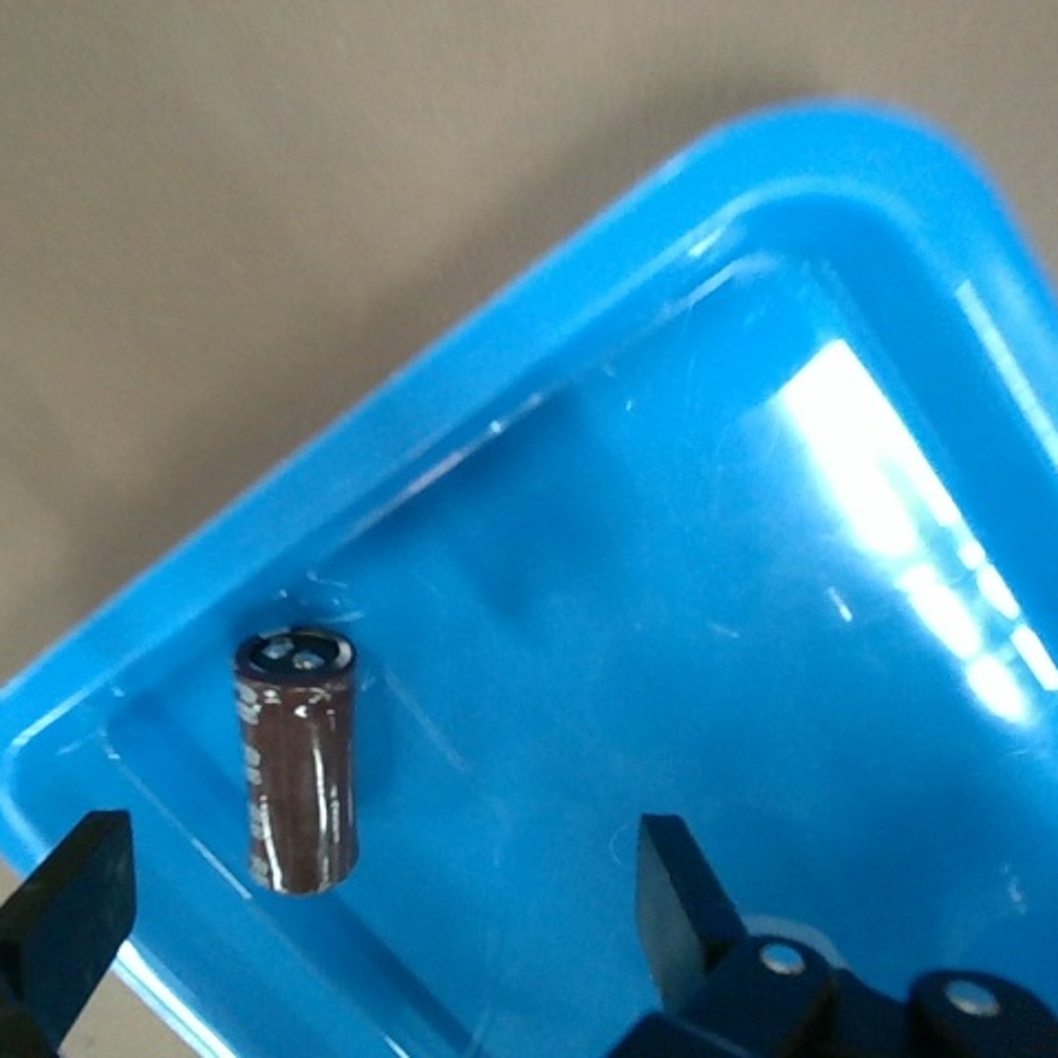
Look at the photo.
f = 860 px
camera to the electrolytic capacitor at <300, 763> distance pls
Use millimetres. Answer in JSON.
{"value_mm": 203}
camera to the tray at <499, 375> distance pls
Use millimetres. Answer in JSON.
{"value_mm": 156}
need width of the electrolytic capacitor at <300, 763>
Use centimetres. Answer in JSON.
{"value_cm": 2.6}
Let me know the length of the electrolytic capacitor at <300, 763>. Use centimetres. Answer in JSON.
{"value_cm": 6.9}
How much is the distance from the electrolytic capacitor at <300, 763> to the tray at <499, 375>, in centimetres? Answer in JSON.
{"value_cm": 10.5}
